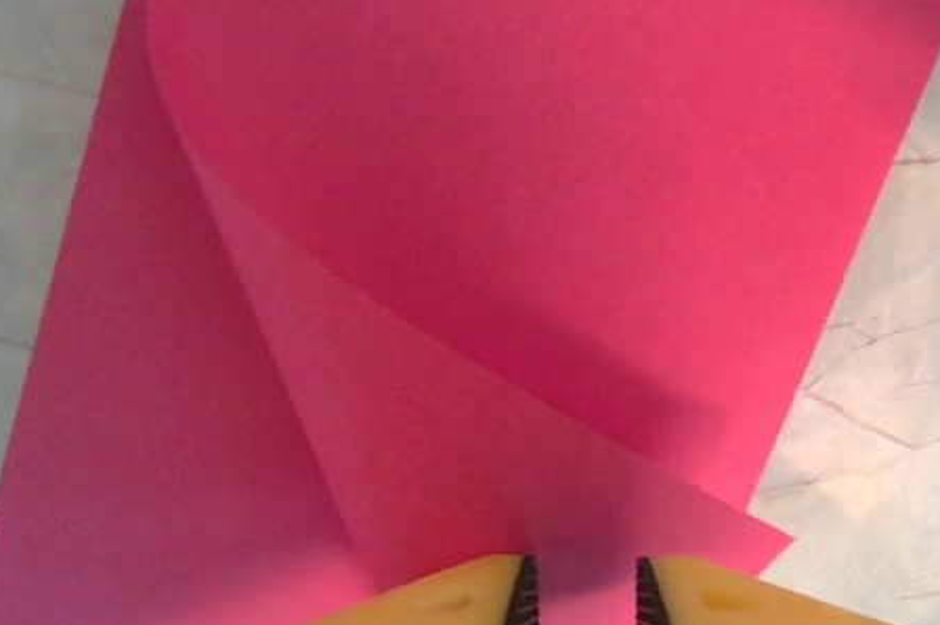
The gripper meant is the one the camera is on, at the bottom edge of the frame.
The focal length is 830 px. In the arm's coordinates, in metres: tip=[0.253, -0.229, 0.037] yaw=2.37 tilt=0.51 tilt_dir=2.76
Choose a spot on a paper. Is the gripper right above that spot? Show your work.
Paper: at (550, 95)
Spot straight below the gripper: (540, 542)
Gap right in the image ≈ 0.004 m
Gap up in the image ≈ 0.054 m
Image right, in the arm's axes = (cos(yaw), sin(yaw)) = (cos(2.37), sin(2.37)) = (-0.717, 0.697)
Image up, in the arm's axes = (-sin(yaw), cos(yaw)) = (-0.697, -0.717)
Move = gap right × image right + gap up × image up = 0.004 × (-0.717, 0.697) + 0.054 × (-0.697, -0.717) = (-0.041, -0.036) m
Target = tip + move = (0.253, -0.229) + (-0.041, -0.036) = (0.212, -0.265) m
Distance to move = √((-0.041)² + (-0.036)²) = 0.055 m
Lined up (within 0.02 m)? 0.055 ≥ 0.02, so no
